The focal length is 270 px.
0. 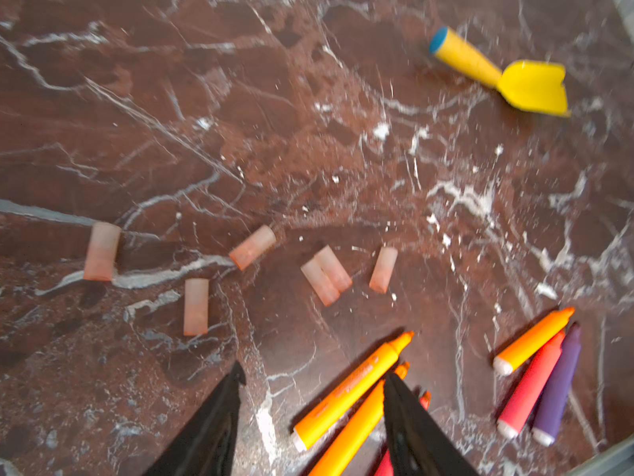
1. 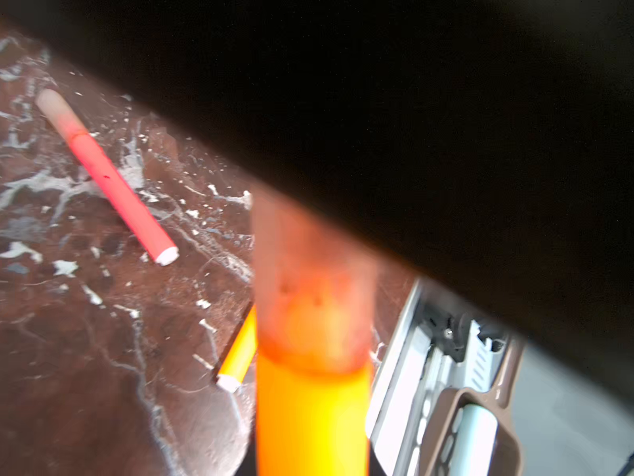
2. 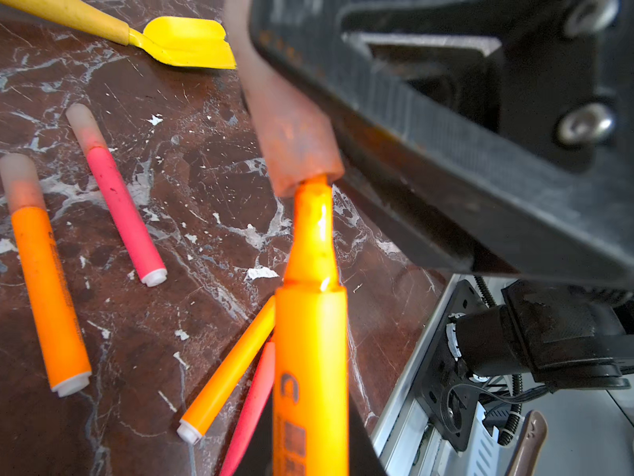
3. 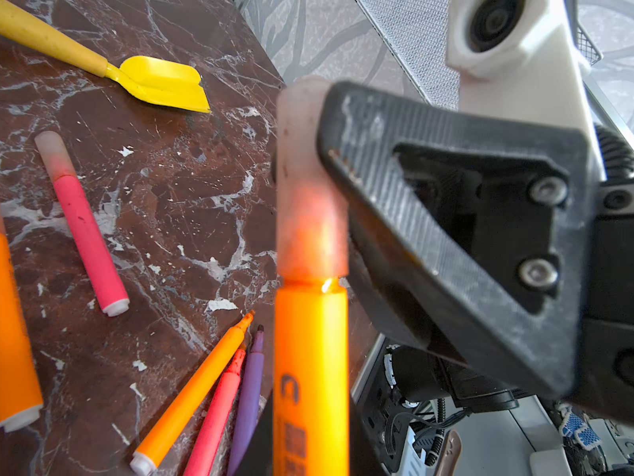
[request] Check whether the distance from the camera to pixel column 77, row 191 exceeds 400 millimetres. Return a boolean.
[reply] False
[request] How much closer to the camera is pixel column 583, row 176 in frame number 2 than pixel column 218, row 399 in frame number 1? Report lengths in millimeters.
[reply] 124 millimetres
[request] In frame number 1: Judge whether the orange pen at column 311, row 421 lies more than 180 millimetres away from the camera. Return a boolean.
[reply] False
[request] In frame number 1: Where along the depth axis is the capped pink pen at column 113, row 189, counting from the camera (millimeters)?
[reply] About 176 millimetres
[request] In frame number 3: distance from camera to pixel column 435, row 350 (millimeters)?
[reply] About 91 millimetres
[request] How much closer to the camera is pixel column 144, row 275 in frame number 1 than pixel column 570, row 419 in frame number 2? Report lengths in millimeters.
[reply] 217 millimetres
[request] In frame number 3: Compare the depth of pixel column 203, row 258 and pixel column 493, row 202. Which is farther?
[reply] Pixel column 203, row 258
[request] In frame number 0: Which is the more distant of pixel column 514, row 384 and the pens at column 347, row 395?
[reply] Pixel column 514, row 384
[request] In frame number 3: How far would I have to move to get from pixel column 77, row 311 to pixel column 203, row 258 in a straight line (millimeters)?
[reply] About 97 millimetres
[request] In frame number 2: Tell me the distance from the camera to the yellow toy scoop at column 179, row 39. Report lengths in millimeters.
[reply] About 279 millimetres
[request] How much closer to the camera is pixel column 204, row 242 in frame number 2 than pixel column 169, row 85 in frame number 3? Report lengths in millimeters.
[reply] 95 millimetres
